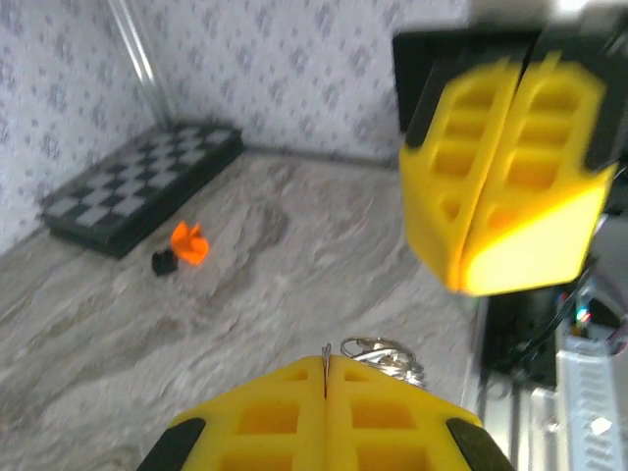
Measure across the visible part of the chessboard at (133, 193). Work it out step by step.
Real span ~ 35.6 cm
Endpoints: (68, 239), (227, 128)
Apparent span = sqrt((227 - 68)**2 + (239 - 128)**2) = 194 px
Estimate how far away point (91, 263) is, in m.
0.586
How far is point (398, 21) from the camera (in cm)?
59.1
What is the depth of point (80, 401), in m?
0.416
